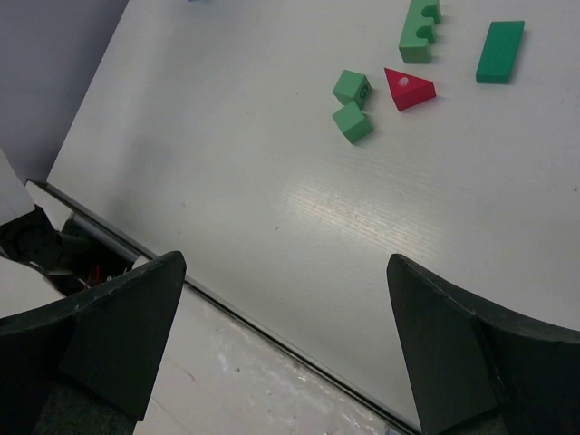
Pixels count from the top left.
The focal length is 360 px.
[request] If I tell the robot to shift its gripper leftward in the camera frame, will that help it reach the G-marked green cube at (x=353, y=86)?
[reply] no
[request] If the gripper and the small green cube at (x=355, y=126) were listed in the camera's left-to-right order, would the small green cube at (x=355, y=126) come first?
[reply] no
